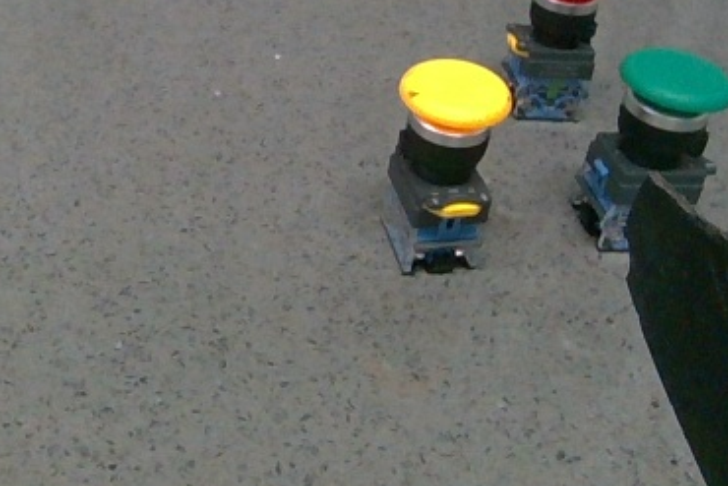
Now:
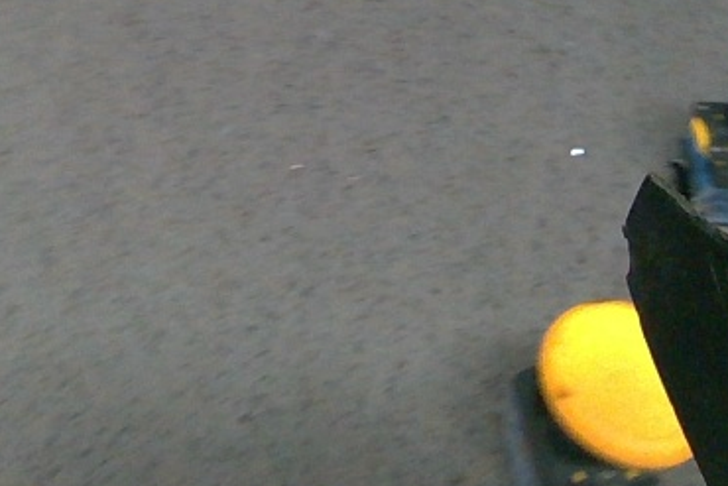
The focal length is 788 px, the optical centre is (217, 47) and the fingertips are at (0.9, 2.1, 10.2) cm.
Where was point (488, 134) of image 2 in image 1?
[367, 76]
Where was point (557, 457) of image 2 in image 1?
[417, 180]
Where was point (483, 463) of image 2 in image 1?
[371, 247]
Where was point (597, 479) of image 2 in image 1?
[447, 193]
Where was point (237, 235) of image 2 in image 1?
[175, 132]
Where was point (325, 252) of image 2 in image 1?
[244, 139]
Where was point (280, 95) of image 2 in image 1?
[205, 56]
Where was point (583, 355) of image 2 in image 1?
[428, 76]
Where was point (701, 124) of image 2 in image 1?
[512, 36]
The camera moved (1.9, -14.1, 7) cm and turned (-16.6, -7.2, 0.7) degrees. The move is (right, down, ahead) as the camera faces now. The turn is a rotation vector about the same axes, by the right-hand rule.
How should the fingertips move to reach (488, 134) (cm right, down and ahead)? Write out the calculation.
Same point in image 1: (367, 76)
Lens distortion: small
With the camera's turn undone = (367, 76) rotated by (16.6, 7.2, -0.7) degrees = (479, -163)
Parallax in y = -163 - 134 = -297 px
Pixels from centre = -163 - 47 = -210 px
Depth = (focal length * move down - pixels from centre * move ahead) / parallax = (788 * (-14.1) - (-210) * 7) / (-297) = (-11110.8 - (-1470)) / (-297) = -9640.8 / (-297) = 32.5 cm
Right of the camera = (x - centre x) * depth / focal length = (488 - 217) * 32.5 / 788 = 11.2 cm
Down from the camera = (y - centre y) * depth / focal length = (134 - 47) * 32.5 / 788 = 3.6 cm
From the fingertips = (right, down, depth) - fingertips = (11.2, 3.6, 32.5) - (0.9, 2.1, 10.2) = (10.3, 1.5, 22.3) cm
If I closed now, would that point be between the fingertips? no
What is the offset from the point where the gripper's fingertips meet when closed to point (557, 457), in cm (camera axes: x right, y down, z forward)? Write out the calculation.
Same point in image 1: (417, 180)
Lens distortion: small
With the camera's turn undone = (417, 180) rotated by (16.6, 7.2, -0.7) degrees = (526, -53)
Parallax in y = -53 - 457 = -510 px
Pixels from centre = -53 - 47 = -100 px
Depth = (focal length * move down - pixels from centre * move ahead) / parallax = (788 * (-14.1) - (-100) * 7) / (-510) = (-11110.8 - (-700)) / (-510) = -10410.8 / (-510) = 20.4 cm
Right of the camera ≈ 8.9 cm
Down from the camera ≈ 10.8 cm
From the fingertips = (right, down, depth) - fingertips = (8.9, 10.8, 20.4) - (0.9, 2.1, 10.2) = (8.0, 8.7, 10.2) cm
If I closed now, would that point be between the fingertips? no
